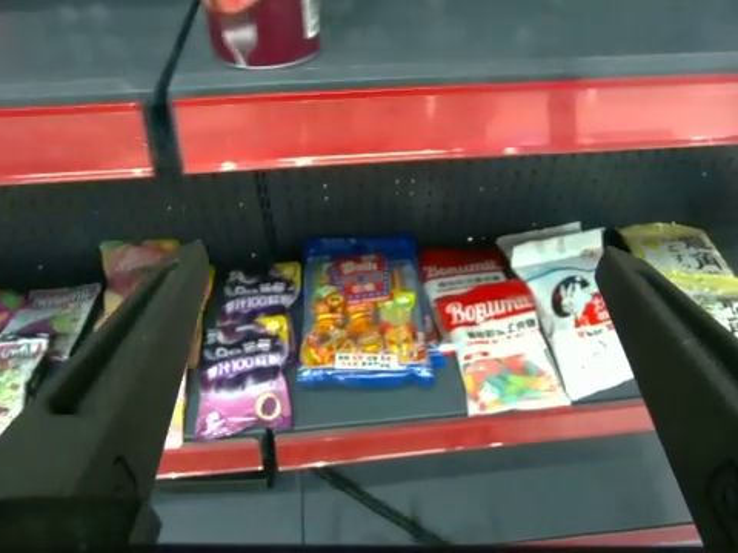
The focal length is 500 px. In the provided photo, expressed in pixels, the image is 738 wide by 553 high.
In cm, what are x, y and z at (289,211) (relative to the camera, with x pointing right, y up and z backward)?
(-11.0, 9.0, -70.2)

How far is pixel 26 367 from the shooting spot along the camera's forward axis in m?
0.604

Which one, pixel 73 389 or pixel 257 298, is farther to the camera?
pixel 257 298

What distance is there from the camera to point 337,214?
28.19 inches

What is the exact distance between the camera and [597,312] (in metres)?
0.644

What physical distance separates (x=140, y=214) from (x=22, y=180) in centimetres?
42.4

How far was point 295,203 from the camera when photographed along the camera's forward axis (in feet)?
2.278

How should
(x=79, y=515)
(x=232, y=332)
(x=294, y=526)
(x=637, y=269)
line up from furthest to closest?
(x=294, y=526) → (x=232, y=332) → (x=637, y=269) → (x=79, y=515)

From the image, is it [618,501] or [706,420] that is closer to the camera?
[706,420]

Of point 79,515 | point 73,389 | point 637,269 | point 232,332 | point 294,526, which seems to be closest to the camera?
point 79,515

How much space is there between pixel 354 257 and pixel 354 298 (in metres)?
0.073

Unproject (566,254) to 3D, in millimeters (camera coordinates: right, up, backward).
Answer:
(271, 30, -696)

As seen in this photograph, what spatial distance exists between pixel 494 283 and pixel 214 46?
0.495m

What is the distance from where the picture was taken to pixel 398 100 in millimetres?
281

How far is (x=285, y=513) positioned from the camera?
88.4 cm

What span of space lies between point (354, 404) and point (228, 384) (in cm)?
15.1

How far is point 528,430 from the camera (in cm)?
60.2

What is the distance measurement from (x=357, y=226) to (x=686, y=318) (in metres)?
0.647

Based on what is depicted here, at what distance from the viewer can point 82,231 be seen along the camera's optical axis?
27.43 inches

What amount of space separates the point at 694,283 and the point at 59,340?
2.830ft

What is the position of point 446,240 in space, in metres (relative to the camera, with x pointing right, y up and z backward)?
(0.118, 0.055, -0.776)

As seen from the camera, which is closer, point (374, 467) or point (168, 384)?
point (168, 384)

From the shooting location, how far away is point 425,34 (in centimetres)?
32.7
